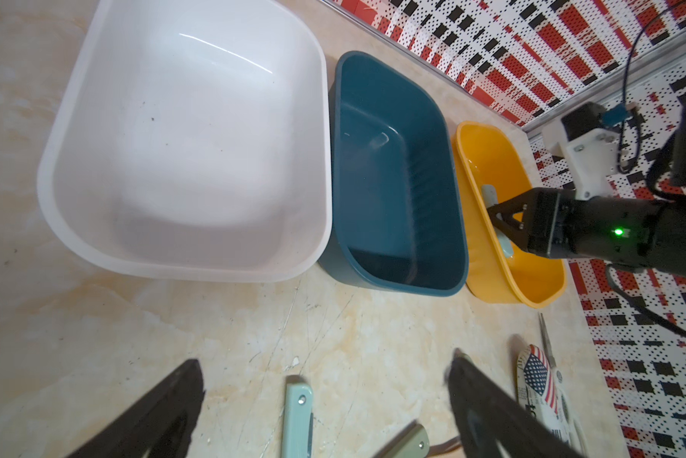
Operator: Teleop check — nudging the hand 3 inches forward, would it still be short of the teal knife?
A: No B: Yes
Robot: A: No
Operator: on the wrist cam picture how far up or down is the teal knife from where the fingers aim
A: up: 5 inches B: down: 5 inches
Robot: B: down: 5 inches
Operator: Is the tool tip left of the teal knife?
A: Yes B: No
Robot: B: No
